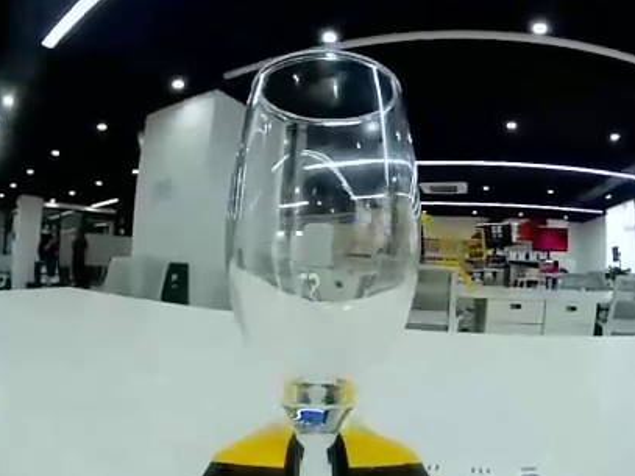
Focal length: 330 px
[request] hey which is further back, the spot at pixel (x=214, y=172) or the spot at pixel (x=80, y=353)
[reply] The spot at pixel (x=214, y=172)
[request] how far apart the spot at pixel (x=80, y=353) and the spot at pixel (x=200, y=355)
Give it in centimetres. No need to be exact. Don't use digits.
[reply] Twenty-three centimetres
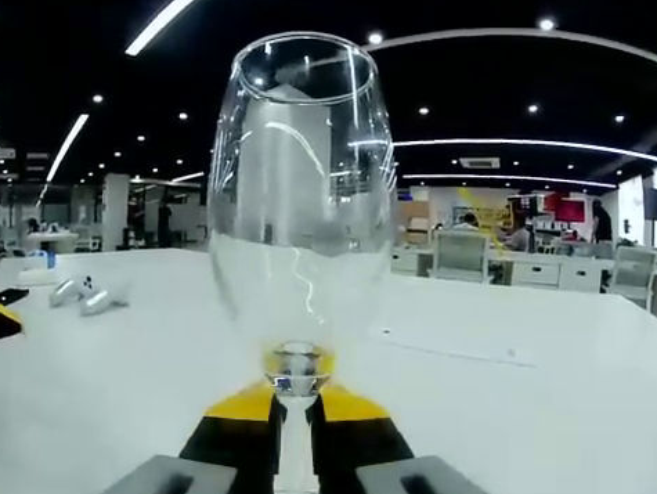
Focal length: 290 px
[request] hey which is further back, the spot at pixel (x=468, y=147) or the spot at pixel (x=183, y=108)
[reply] The spot at pixel (x=468, y=147)
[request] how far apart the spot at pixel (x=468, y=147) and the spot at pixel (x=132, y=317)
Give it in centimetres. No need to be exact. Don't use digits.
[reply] Five hundred seventy-seven centimetres
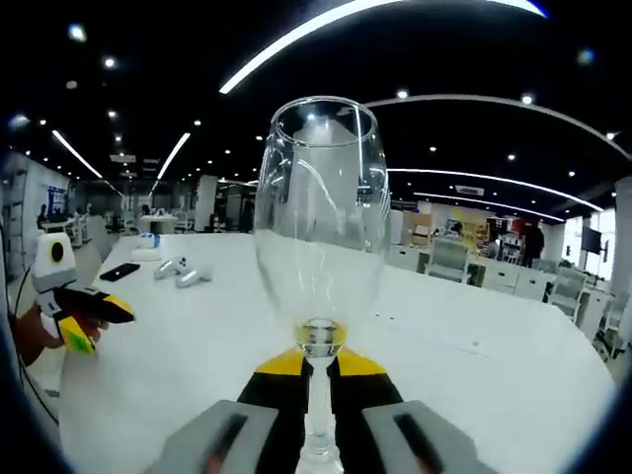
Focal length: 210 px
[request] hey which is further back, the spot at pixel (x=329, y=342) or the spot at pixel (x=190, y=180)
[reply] The spot at pixel (x=190, y=180)
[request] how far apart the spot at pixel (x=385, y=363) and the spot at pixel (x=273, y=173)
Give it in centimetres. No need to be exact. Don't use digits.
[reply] Thirty-two centimetres
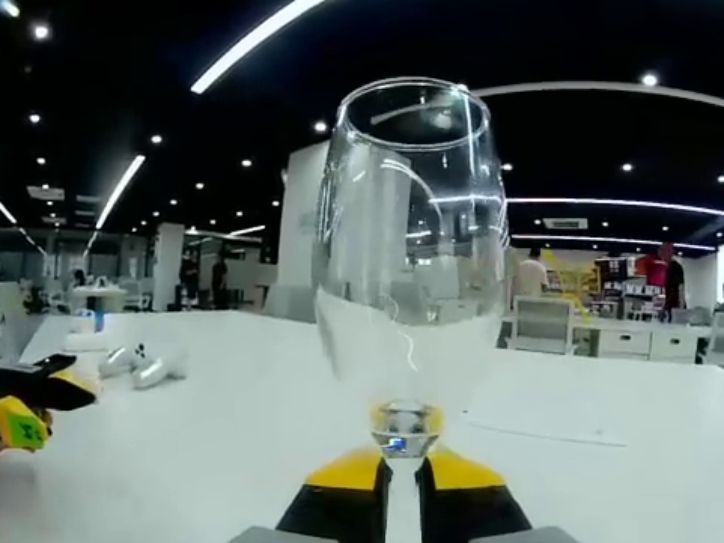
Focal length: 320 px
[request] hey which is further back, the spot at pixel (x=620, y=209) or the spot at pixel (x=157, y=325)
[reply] The spot at pixel (x=620, y=209)
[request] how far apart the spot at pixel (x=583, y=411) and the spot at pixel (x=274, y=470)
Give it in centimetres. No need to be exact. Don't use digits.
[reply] Forty-seven centimetres
